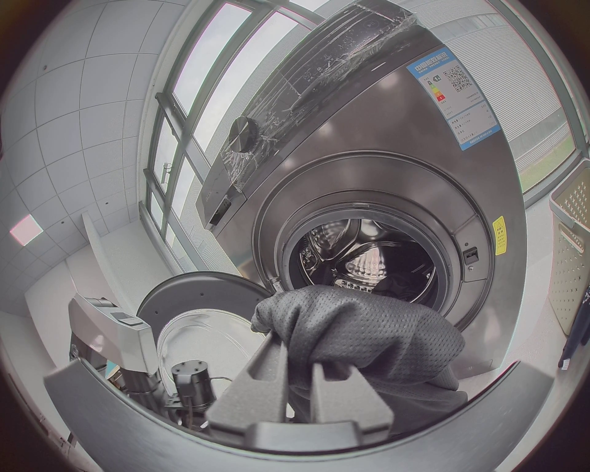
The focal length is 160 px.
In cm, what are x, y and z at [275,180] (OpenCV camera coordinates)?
(-3.1, -8.7, 24.1)

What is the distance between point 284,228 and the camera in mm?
291

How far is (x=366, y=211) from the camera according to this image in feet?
0.653

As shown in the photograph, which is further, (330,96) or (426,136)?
(330,96)

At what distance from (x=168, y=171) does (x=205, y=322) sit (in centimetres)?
236.6

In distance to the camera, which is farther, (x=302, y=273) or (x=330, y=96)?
(x=302, y=273)

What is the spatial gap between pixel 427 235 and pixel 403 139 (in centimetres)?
12.2

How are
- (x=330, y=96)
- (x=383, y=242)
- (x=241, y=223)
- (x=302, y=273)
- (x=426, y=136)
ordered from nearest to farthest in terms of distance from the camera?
(x=426, y=136), (x=330, y=96), (x=241, y=223), (x=302, y=273), (x=383, y=242)

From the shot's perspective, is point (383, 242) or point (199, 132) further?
point (199, 132)

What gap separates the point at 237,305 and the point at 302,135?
13.94 inches

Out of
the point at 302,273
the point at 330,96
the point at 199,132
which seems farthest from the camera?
the point at 199,132

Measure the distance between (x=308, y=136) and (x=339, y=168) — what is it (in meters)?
0.058

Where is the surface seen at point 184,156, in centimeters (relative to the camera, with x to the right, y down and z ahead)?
(-126.1, -90.1, 146.6)

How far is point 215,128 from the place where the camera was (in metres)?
1.173

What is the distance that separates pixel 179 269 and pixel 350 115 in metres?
3.999

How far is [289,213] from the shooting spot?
271mm

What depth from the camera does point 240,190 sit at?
0.928 ft

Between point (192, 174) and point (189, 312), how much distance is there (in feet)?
5.890

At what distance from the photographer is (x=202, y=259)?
240.7 centimetres

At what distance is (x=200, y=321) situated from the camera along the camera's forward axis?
30.5 cm

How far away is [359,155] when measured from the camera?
0.559 feet

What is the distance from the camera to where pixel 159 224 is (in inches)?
109.51

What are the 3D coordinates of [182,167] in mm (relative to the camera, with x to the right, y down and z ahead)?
(-1374, -825, 1592)
